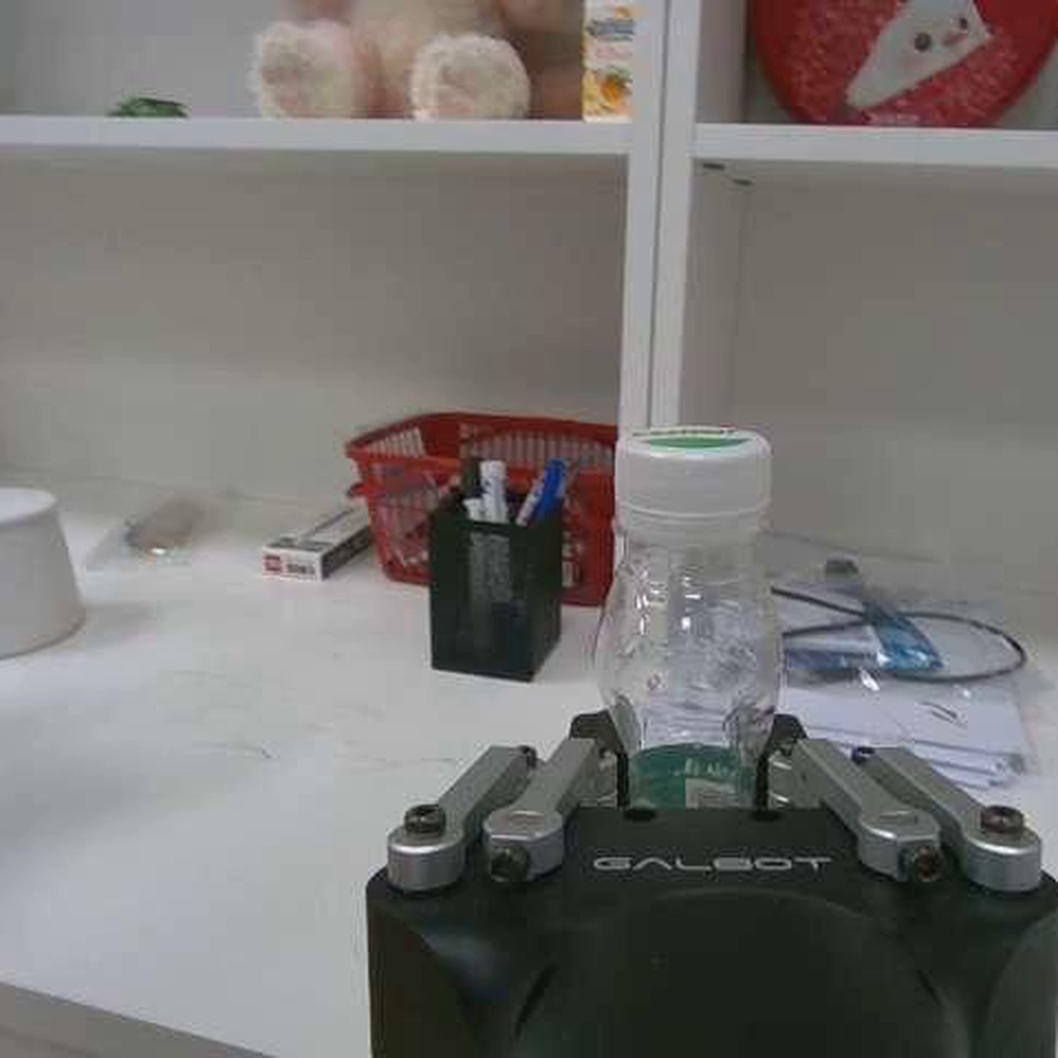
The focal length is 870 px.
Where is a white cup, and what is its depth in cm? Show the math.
Pixel: (1, 569)
Edge pixels: (14, 488), (14, 655)
Apparent span = 655 - 488 = 167 px
True span: about 11.6 cm
Distance from the camera = focal length * true span / apparent span = 870 * 11.6 / 167 = 60.4 cm
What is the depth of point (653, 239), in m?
0.518
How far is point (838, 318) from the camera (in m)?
0.737
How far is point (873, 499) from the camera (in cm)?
77.8
